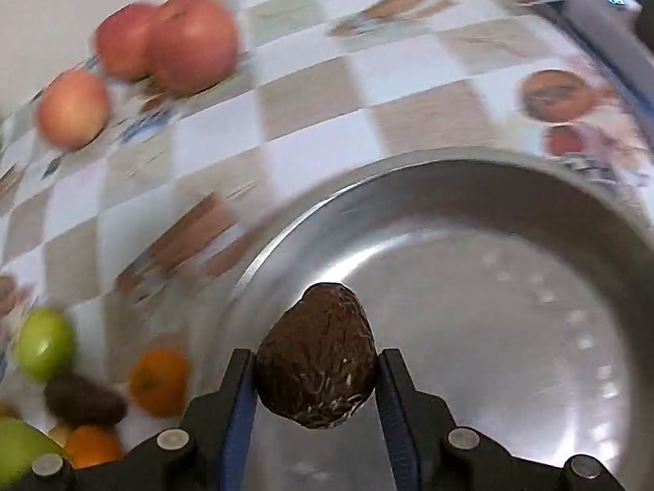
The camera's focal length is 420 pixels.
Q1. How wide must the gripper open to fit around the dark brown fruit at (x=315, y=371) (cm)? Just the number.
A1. 3.9

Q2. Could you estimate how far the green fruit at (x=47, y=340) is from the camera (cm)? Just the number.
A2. 21.9

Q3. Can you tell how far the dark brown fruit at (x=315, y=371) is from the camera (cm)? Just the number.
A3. 10.6

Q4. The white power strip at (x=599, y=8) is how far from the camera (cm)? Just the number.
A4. 20.0

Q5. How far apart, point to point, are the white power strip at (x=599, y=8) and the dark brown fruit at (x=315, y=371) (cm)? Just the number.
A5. 29.6

